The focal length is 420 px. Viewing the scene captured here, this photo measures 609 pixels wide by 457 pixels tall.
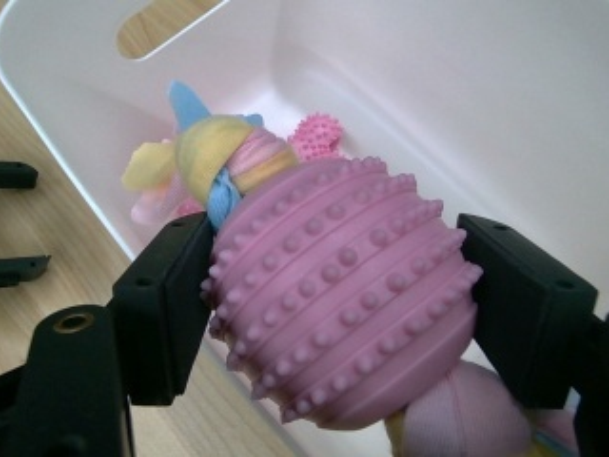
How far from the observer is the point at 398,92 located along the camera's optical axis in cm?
27.0

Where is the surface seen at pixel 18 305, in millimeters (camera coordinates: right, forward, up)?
(-190, 270, -51)

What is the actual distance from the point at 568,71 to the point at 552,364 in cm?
15.4

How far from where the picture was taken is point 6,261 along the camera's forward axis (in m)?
0.247

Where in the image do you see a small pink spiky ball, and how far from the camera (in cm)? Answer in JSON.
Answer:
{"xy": [318, 138], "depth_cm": 26.2}

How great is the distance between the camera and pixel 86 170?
0.542ft

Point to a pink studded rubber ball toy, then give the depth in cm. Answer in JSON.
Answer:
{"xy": [345, 294], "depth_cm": 7.3}

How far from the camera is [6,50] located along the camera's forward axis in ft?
0.511

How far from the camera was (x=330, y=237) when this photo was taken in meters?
0.076

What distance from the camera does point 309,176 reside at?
84 millimetres

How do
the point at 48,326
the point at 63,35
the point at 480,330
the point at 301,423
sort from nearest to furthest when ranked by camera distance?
the point at 48,326, the point at 480,330, the point at 63,35, the point at 301,423

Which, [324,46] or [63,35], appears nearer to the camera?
[63,35]

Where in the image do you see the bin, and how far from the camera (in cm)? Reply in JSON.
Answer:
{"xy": [488, 105], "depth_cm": 22.1}

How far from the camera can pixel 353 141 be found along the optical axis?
0.289m

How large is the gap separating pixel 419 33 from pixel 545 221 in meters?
0.125

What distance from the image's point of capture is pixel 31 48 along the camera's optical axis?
16.8 cm

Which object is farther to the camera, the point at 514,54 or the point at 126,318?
the point at 514,54

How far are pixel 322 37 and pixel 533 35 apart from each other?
144 mm

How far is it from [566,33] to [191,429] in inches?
10.78

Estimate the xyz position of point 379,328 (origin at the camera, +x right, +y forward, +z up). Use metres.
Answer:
(0.013, 0.072, -0.017)
